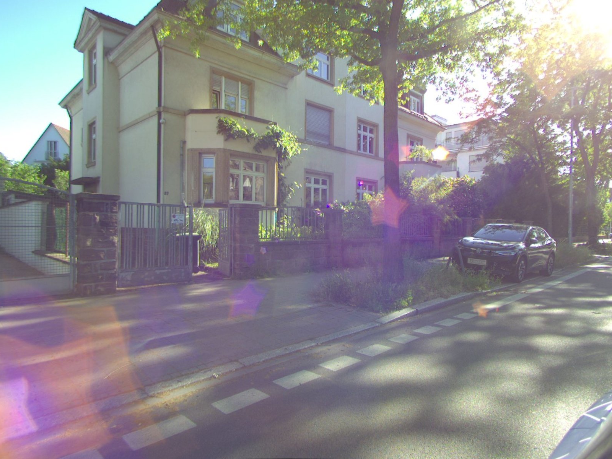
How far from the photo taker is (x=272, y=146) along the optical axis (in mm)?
14705

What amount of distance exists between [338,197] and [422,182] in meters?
6.66

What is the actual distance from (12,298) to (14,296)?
27 cm

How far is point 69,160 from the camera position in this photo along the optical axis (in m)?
21.3

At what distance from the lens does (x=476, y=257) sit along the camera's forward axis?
1113 centimetres

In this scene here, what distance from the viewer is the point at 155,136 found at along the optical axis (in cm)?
1330

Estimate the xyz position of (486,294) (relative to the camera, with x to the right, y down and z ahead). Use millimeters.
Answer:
(4136, 1434, 8915)

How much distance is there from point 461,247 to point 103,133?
14.2 m

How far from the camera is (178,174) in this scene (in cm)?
1327

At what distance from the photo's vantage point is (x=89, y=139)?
55.4ft

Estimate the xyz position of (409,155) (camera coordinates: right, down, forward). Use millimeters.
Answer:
(6640, -4582, 24748)

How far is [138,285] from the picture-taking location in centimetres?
808

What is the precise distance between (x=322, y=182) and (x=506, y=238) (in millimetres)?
9779

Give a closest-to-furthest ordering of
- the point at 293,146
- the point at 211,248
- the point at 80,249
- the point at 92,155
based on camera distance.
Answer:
the point at 80,249
the point at 211,248
the point at 293,146
the point at 92,155

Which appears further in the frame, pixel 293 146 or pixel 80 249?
pixel 293 146

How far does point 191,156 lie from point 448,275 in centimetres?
905

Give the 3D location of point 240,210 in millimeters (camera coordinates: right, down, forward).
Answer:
(-1600, -451, 9192)

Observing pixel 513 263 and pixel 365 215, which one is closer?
pixel 513 263

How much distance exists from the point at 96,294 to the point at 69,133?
18686mm

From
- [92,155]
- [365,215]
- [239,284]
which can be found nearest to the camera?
[239,284]

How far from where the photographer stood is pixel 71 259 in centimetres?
668

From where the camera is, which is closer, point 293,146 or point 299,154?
point 293,146

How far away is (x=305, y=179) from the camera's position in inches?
703
